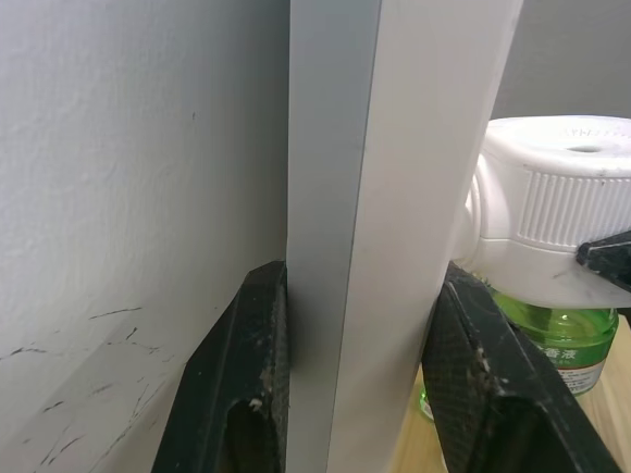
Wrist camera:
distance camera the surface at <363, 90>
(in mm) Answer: 61 millimetres
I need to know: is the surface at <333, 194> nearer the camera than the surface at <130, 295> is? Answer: yes
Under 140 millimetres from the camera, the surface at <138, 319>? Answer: yes
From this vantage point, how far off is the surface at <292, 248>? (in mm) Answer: 75 millimetres
